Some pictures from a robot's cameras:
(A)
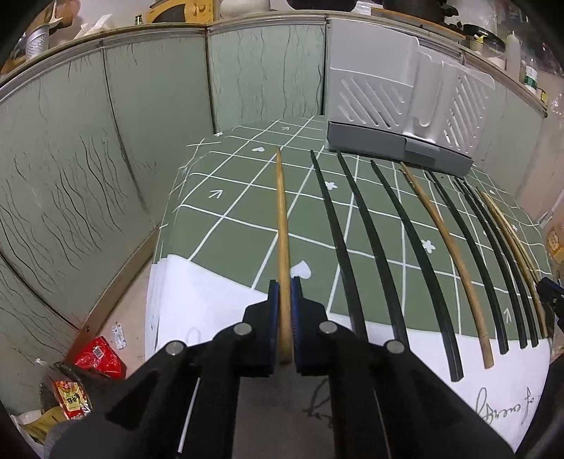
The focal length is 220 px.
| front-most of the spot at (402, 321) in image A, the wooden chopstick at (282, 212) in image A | The spot at (402, 321) in image A |
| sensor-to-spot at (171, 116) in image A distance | 58.4 cm |
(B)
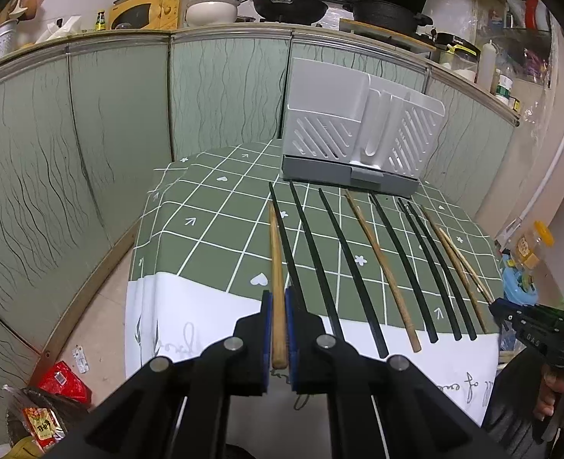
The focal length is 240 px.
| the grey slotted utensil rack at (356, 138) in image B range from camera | 31.4 cm |
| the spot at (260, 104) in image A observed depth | 69.3 cm |
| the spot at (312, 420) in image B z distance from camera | 12.0 cm |
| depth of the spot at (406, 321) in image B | 18.6 cm |
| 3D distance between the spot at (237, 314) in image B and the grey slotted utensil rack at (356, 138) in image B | 28.2 cm |
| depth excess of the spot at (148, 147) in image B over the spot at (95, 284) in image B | 15.0 cm |
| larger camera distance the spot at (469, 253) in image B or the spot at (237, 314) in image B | The spot at (469, 253) in image B |
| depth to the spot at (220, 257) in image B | 22.1 cm |
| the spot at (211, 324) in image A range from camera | 10.9 cm |
